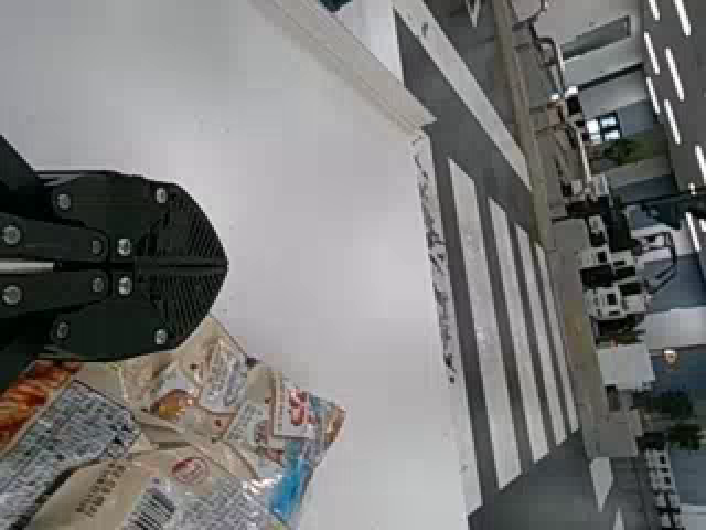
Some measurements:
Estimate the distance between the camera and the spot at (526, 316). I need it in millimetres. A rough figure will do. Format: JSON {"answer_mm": 4505}
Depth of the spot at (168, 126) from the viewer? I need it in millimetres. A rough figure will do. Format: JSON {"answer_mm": 336}
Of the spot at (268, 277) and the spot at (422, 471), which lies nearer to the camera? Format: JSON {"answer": "spot at (268, 277)"}
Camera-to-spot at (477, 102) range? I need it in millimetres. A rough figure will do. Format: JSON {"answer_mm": 4708}
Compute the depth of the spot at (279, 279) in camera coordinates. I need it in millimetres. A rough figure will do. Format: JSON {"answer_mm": 403}
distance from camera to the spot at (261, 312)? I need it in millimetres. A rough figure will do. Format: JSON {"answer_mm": 377}
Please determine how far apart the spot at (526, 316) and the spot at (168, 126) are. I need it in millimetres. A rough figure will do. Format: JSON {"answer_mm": 4570}
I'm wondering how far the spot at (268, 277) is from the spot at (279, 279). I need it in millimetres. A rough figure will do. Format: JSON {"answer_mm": 14}
